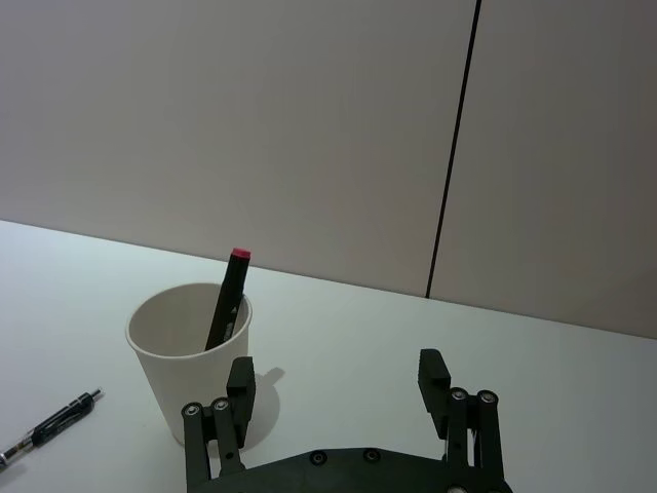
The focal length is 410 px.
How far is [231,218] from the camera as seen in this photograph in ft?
1.767

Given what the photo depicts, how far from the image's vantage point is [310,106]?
0.439m

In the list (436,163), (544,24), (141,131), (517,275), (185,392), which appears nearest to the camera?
(185,392)

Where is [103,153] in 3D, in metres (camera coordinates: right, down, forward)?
(-0.301, -0.126, 0.542)

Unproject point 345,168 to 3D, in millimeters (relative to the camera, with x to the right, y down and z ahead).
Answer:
(23, -89, 463)

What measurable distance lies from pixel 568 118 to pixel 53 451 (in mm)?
531

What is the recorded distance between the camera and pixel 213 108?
0.471 m

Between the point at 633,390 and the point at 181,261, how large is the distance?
1.807 feet

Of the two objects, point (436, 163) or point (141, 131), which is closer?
point (436, 163)

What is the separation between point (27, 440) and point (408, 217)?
41.1cm

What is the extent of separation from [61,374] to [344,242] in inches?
13.05

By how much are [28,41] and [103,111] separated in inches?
4.40

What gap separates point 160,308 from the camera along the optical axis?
0.319m

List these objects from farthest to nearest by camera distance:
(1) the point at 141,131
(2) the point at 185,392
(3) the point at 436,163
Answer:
(1) the point at 141,131 → (3) the point at 436,163 → (2) the point at 185,392

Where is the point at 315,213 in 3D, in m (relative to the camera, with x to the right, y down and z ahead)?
(-0.012, -0.042, 0.501)

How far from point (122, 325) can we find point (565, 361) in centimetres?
48.5

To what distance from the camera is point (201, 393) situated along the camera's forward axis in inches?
11.00

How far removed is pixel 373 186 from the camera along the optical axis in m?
0.464

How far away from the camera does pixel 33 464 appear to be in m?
0.312

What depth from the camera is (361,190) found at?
47.0 centimetres

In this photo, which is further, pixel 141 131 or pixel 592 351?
pixel 141 131

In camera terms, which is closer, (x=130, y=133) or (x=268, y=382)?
(x=268, y=382)

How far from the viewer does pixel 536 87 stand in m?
0.370
